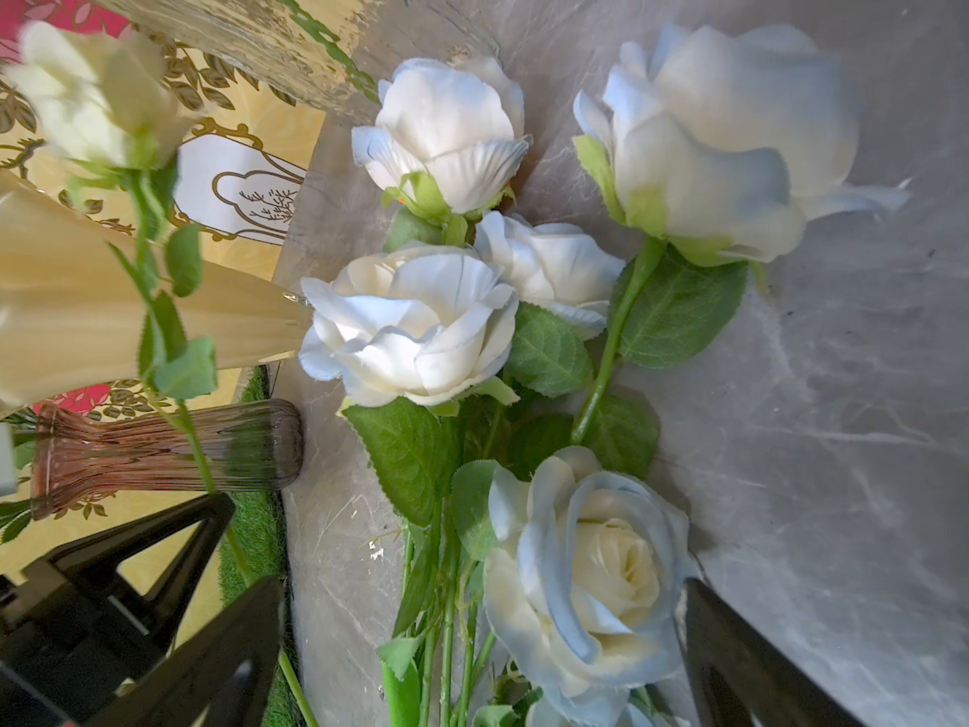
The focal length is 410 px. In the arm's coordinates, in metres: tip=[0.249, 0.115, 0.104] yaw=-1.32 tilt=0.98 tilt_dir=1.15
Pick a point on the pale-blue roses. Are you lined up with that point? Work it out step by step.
Pale-blue roses: at (406, 325)
Spot straight below the gripper: (609, 544)
Offset right in the image ≈ -0.050 m
Offset up in the image ≈ 0.067 m
Image right, in the arm's axes = (cos(yaw), sin(yaw)) = (cos(-1.32), sin(-1.32)) = (0.248, -0.969)
Image up, in the arm's axes = (-sin(yaw), cos(yaw)) = (0.969, 0.248)
Move = offset right · image right + offset up · image up = -0.050 · (0.248, -0.969) + 0.067 · (0.969, 0.248) = (0.053, 0.065) m
New position = tip + move = (0.249, 0.115) + (0.053, 0.065) = (0.302, 0.180) m
Distance to move = √(0.053² + 0.065²) = 0.084 m
Lined up (within 0.02 m)? 0.084 ≥ 0.02, so no
